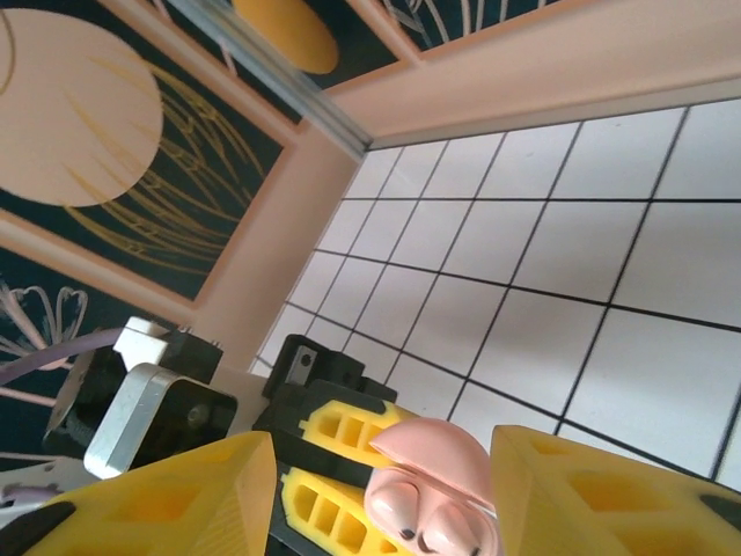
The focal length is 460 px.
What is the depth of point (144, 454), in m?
0.154
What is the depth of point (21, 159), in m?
0.600
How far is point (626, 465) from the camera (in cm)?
7.0
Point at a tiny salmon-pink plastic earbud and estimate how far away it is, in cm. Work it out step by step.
Position in the image: (395, 503)
Edges: (371, 509), (417, 512)
Span in pixels = √((417 − 371)² + (512 − 509)²) = 46 px
Physical span ≈ 1.5 cm
Distance from the camera = focal length × physical span ÷ span in pixels = 460 × 1.5 ÷ 46 = 15.0 cm
